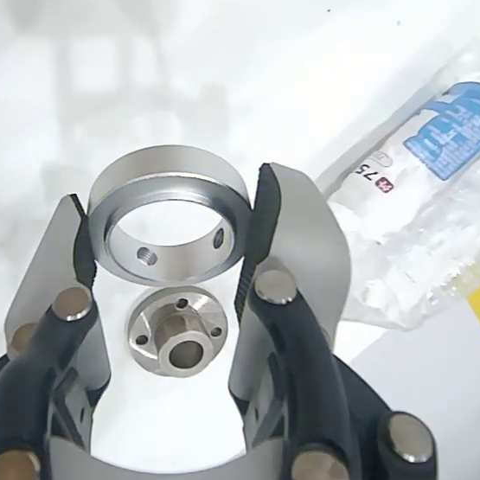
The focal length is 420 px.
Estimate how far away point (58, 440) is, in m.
0.064
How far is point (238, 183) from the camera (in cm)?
11.4
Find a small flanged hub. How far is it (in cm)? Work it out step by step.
Pixel: (175, 334)
Endpoints: (126, 338), (227, 327)
Size in pixels = √((227 − 126)² + (338 − 327)²) = 102 px
Actual size ≈ 5.3 cm
Distance from the camera = focal length × actual size / size in pixels = 420 × 5.3 / 102 = 21.8 cm
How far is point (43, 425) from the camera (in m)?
0.065
